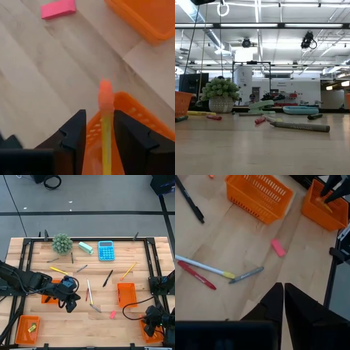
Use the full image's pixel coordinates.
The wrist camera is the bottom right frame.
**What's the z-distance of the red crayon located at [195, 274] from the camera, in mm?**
Its depth is about 311 mm.

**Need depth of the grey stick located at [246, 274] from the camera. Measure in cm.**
Roughly 35.4 cm.

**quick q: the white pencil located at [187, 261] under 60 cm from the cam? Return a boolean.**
True

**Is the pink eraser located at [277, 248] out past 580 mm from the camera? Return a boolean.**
False

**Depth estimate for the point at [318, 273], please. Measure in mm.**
445 mm from the camera.

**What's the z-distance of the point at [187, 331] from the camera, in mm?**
35 mm, roughly.

